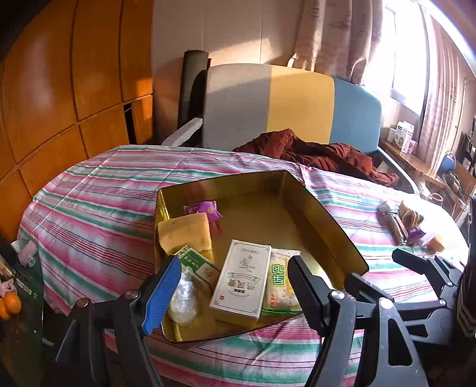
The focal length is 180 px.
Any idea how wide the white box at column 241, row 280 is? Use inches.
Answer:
2.1 in
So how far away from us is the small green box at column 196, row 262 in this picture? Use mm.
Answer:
232 mm
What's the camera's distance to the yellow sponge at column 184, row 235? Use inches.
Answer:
9.7 in
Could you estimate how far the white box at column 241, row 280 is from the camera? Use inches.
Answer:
7.5 in
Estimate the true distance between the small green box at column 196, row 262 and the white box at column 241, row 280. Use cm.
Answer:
7.2 cm
